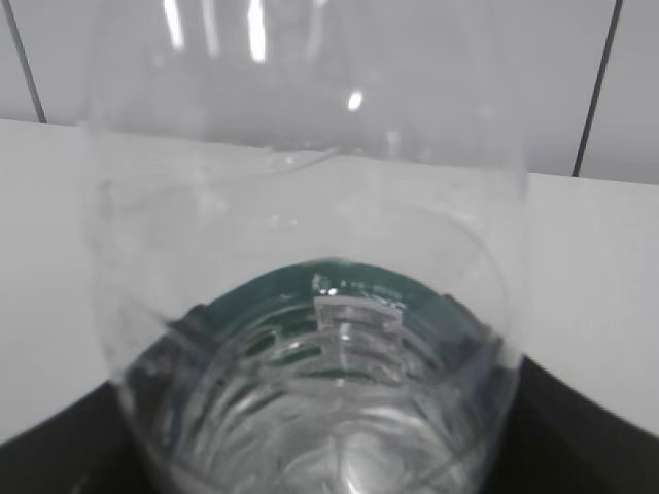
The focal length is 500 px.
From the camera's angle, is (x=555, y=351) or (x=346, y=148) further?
(x=346, y=148)

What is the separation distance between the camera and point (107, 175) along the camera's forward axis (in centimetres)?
33.1

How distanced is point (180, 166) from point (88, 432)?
0.959 feet

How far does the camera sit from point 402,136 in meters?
0.34

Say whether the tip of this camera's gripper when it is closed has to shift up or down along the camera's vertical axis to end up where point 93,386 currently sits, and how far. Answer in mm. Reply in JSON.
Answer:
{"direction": "down", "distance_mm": 32}

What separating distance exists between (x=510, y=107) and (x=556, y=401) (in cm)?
27.0

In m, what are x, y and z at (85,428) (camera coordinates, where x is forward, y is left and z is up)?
(0.072, 0.035, -0.028)

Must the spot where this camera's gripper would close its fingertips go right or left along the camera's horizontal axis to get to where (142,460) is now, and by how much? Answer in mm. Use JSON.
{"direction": "left", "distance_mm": 27}

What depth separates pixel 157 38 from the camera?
0.35m

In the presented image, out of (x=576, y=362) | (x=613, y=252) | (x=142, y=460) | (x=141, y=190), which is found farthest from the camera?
(x=141, y=190)

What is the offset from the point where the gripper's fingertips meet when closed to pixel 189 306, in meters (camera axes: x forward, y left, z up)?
(0.114, 0.065, -0.011)

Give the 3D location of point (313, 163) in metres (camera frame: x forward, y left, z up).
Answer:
(0.343, 0.012, 0.044)

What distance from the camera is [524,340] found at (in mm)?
198

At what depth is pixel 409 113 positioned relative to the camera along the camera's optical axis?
0.33 m

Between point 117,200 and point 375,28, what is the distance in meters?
0.19

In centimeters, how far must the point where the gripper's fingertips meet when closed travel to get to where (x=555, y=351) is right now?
11.2

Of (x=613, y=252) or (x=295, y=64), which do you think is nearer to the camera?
(x=613, y=252)

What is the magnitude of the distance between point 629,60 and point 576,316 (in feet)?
0.55

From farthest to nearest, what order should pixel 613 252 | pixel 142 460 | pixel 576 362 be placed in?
pixel 613 252, pixel 576 362, pixel 142 460

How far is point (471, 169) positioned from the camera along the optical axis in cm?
32.4

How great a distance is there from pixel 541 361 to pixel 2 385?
0.650 feet

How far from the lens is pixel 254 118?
35.2 cm

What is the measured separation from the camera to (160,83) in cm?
36.0

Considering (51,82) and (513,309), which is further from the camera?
(51,82)

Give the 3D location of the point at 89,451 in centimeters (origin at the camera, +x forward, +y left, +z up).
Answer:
(6.6, 3.2, -2.9)

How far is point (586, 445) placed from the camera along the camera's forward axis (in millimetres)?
66

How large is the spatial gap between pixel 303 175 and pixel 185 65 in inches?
4.47
